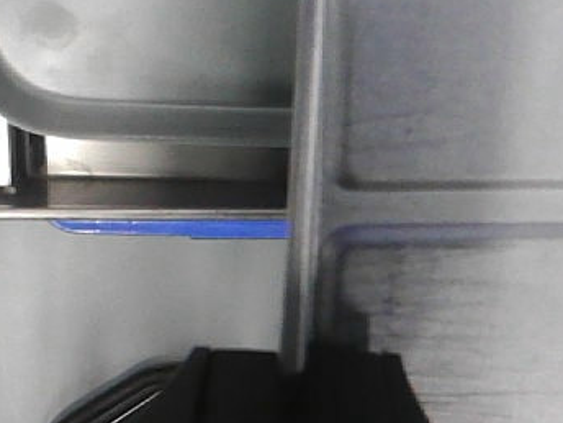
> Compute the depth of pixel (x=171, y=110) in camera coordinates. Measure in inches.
Pixel (x=171, y=110) sits about 9.6 in away.
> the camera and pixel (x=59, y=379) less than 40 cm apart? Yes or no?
No.
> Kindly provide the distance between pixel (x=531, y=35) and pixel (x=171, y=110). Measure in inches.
Close to 5.3 in.
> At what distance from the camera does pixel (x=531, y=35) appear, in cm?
About 13.0 cm from the camera.
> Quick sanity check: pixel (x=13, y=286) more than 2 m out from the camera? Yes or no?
No.
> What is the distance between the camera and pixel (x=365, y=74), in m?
0.126 m from the camera.
